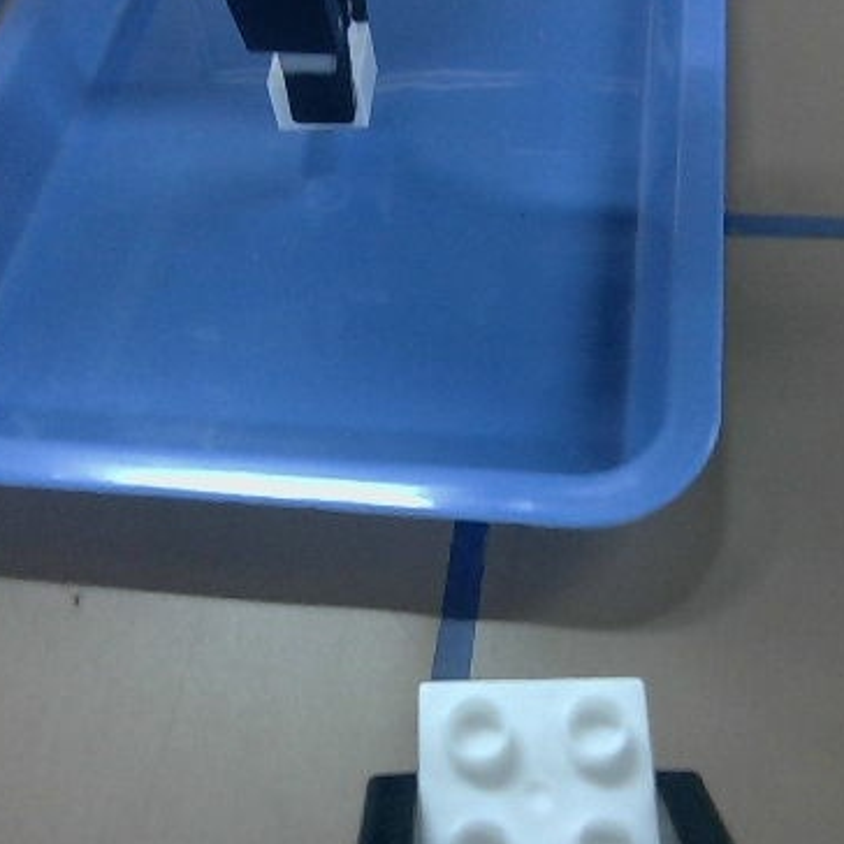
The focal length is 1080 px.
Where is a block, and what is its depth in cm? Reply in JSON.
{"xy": [539, 838], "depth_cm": 14.1}
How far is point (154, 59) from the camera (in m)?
0.432
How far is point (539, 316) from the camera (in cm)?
34.3
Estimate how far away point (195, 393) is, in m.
0.339
